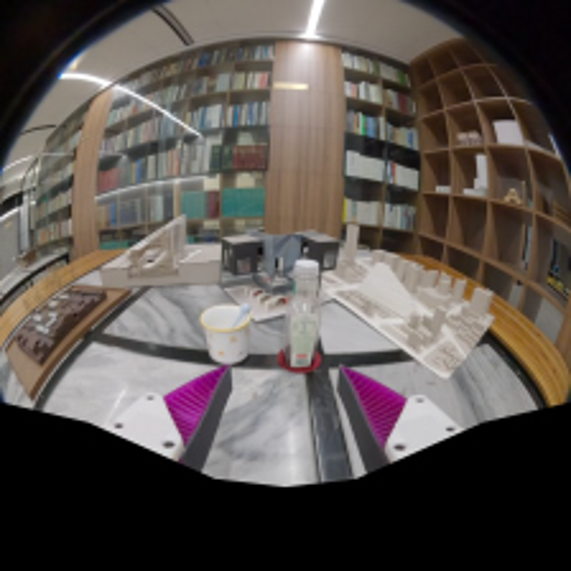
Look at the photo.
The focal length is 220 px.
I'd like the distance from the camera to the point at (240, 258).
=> 2.1ft, roughly.
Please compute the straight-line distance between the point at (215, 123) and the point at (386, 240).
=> About 7.9ft apart.
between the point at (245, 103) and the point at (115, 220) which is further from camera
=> That's the point at (115, 220).
